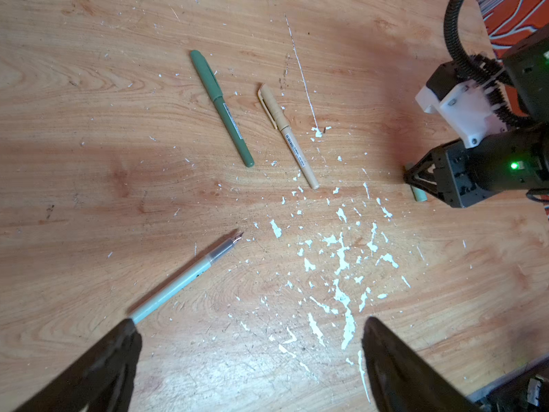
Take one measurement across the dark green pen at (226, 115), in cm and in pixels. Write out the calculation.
Real size ≈ 14.2 cm
Opposite edges: (193, 50), (253, 166)
Size in the image = √((253 − 193)² + (166 − 50)²) = 131 px
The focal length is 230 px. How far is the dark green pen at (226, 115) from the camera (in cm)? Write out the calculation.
Distance from the camera = focal length × real size / size in the image = 230 × 14.2 / 131 = 24.9 cm
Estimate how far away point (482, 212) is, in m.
0.404
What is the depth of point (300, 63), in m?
0.330
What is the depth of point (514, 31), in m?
0.570
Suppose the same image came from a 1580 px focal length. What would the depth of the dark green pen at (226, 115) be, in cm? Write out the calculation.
Distance from the camera = focal length × real size / size in the image = 1580 × 14.2 / 131 = 171.3 cm
